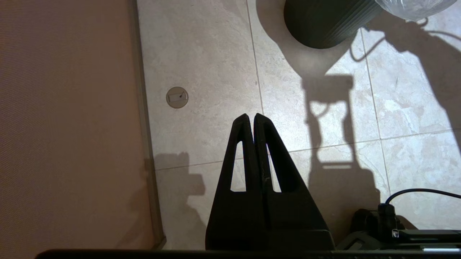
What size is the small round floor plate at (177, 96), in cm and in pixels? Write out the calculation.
Actual size: about 5.8 cm
Endpoints: (177, 86), (177, 108)
Size in the image = 108 - 86 = 22 px
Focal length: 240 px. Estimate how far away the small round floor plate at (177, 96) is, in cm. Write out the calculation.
Depth = focal length * actual size / size in the image = 240 * 5.8 / 22 = 63.3 cm
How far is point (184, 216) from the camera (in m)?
0.609
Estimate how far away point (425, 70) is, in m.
0.642
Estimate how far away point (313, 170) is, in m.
0.621
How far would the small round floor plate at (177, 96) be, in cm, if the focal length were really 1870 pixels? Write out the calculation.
Depth = focal length * actual size / size in the image = 1870 * 5.8 / 22 = 493.0 cm
